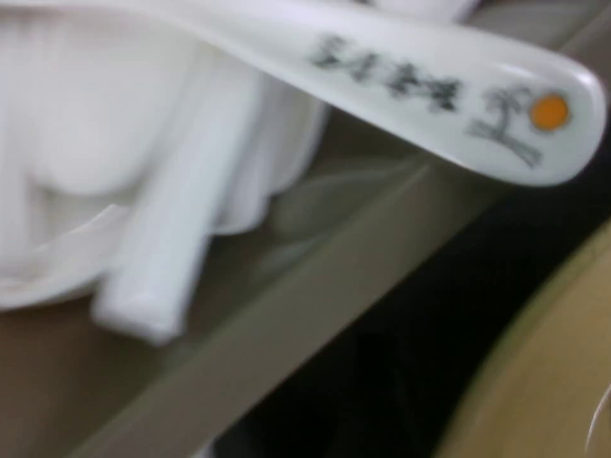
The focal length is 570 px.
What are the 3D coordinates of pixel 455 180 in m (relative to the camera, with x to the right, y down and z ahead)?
(0.026, -0.008, 0.100)

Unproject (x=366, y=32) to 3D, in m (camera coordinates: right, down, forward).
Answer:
(0.010, -0.032, 0.095)

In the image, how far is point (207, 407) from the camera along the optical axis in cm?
9.6

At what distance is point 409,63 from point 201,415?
0.067 metres

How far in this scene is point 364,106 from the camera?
96 millimetres

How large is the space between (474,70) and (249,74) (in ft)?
0.134

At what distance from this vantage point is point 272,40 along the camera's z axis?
100 mm

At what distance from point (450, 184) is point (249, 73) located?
1.66 inches

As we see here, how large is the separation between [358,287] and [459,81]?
0.038m

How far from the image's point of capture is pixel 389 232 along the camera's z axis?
9.9 centimetres

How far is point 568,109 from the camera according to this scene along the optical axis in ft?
0.290

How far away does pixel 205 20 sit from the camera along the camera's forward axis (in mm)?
105

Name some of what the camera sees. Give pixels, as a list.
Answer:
- white spoon (458, 95)
- olive bin (330, 280)

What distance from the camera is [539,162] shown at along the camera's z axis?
91mm

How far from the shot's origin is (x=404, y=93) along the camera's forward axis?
0.308 ft
